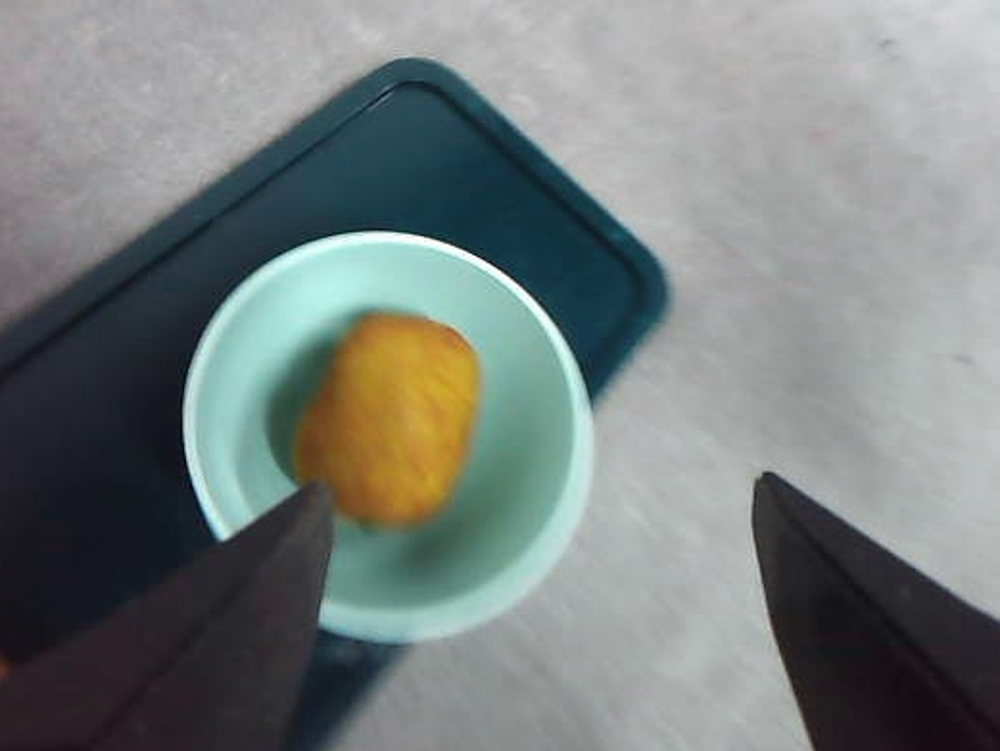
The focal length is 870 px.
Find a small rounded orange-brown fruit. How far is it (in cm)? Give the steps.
Position in the image: (384, 431)
Opposite edges: (346, 515), (442, 325)
Apparent span = sqrt((442 - 346)^2 + (515 - 325)^2) = 213 px
Physical span: about 6.9 cm
Distance = focal length * physical span / apparent span = 870 * 6.9 / 213 = 28.2 cm
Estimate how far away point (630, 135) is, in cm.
42.0
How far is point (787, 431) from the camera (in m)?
0.381
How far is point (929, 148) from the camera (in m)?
0.492
